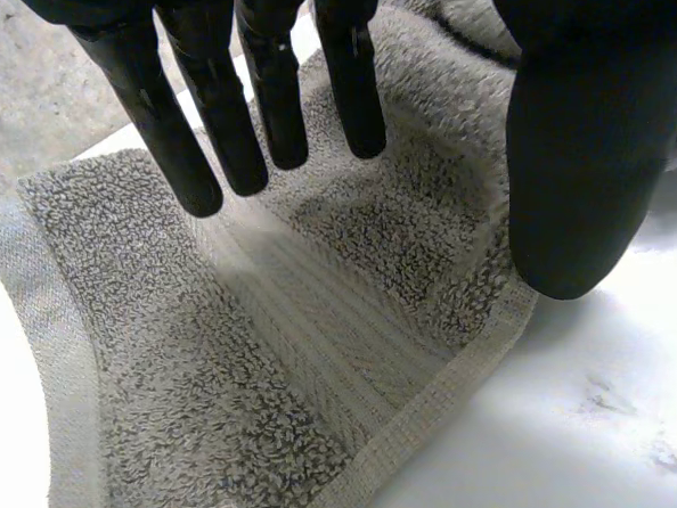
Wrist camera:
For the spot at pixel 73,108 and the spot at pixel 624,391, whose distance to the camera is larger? the spot at pixel 73,108
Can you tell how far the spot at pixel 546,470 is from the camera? about 18.9 cm
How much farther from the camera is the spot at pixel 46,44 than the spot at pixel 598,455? about 37.7 cm
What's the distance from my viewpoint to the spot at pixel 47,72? about 57.1 cm
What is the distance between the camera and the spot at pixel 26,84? about 55.8 cm
